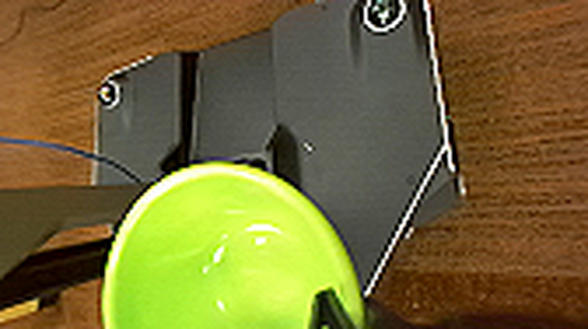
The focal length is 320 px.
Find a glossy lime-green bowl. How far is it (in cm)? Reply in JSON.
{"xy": [232, 257], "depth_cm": 15.7}
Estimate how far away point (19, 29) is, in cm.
114.9
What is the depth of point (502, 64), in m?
0.54
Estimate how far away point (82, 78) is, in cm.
106.3
